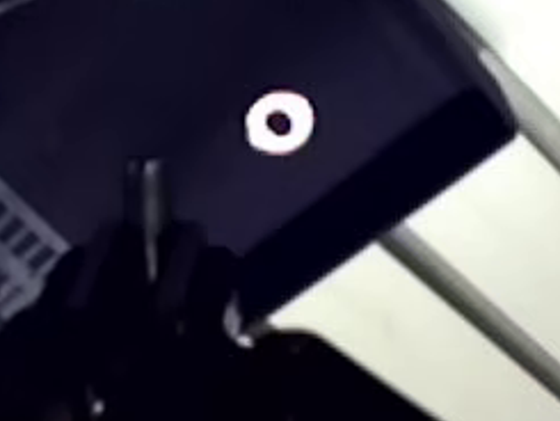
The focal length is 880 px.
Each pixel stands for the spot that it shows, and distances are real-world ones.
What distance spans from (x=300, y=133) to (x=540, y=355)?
4.36 inches

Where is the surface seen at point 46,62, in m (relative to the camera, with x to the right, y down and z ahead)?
(-0.059, -0.037, 0.213)

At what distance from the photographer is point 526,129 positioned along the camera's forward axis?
0.746 feet

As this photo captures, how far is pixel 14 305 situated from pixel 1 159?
0.156 feet

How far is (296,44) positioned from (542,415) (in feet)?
0.487

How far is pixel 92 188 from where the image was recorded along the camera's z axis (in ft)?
0.755

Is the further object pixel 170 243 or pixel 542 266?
pixel 542 266

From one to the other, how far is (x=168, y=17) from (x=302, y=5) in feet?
0.107

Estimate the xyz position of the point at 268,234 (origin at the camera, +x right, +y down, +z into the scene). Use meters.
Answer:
(-0.003, 0.006, 0.235)

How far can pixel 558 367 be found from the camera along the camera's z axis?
10.55 inches

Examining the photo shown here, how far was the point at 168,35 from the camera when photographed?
0.209 metres

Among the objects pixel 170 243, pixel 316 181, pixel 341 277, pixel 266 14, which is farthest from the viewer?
pixel 341 277

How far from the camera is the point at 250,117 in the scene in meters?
0.217

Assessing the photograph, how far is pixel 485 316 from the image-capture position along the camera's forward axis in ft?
0.847

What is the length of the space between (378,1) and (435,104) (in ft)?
0.099

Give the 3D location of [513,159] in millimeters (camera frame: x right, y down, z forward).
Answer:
(62, -13, 227)

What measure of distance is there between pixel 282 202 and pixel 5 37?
0.083 m

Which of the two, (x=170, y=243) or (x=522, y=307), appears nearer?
(x=170, y=243)

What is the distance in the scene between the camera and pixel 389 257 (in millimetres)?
244

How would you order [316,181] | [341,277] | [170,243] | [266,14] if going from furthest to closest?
[341,277]
[316,181]
[266,14]
[170,243]

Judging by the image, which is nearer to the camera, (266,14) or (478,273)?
(266,14)

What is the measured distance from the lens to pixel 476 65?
19.0 centimetres

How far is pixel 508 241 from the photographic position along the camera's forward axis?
0.784ft
